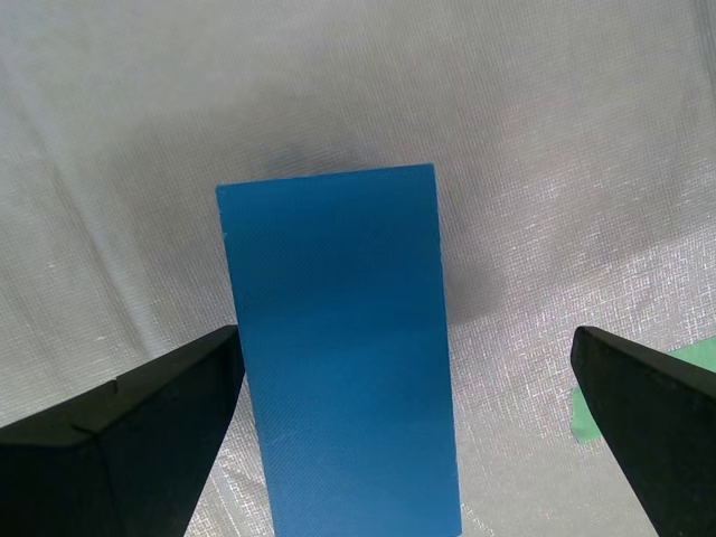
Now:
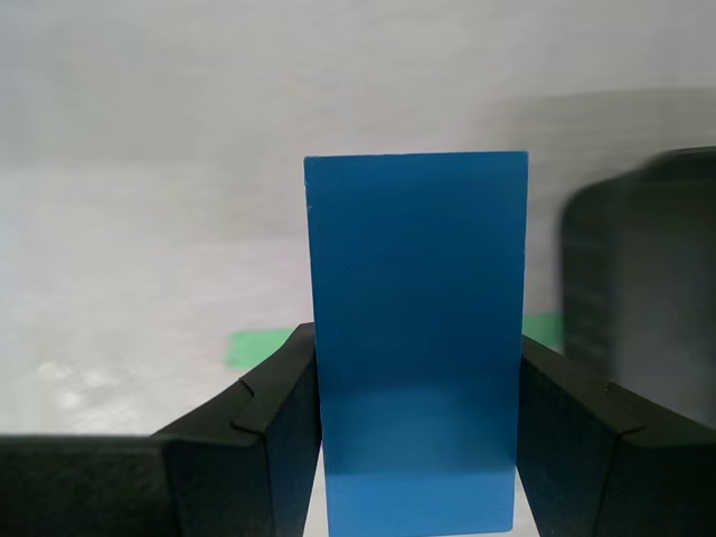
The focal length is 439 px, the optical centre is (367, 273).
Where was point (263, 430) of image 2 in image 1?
on the gripper
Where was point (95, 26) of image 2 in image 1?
out of view
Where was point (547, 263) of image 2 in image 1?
out of view
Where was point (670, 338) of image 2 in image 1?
out of view
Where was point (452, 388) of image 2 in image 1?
moved
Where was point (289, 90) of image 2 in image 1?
out of view
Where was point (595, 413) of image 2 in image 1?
on the gripper
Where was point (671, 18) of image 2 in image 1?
out of view
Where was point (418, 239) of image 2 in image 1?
moved
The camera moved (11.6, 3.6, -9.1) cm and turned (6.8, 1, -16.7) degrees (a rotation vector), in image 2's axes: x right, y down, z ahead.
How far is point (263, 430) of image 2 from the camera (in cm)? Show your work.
Same point in image 1: it moves with the camera, so can't triangulate
Depth by eye ≈ 5.8 cm
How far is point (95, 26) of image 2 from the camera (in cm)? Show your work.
Same point in image 1: out of view, so can't triangulate
Depth by eye ≈ 20.7 cm
